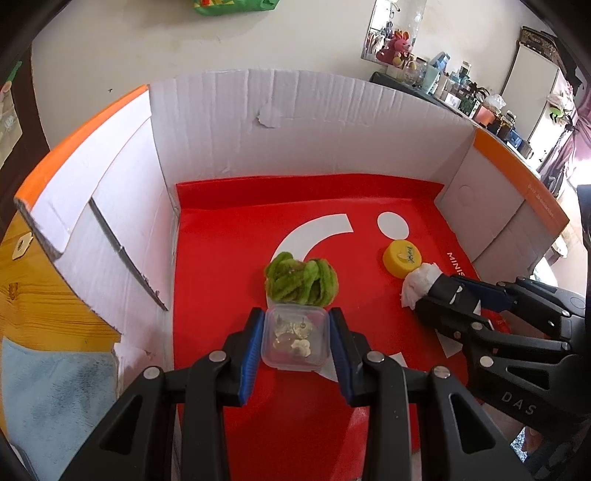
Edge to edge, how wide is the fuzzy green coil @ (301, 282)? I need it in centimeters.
About 2.4 centimeters.

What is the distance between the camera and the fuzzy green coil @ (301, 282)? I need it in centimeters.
About 11.6 centimeters.

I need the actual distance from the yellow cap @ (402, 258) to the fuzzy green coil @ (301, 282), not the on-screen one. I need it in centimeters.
About 8.3 centimeters.

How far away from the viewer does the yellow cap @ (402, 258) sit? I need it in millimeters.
About 152 millimeters.

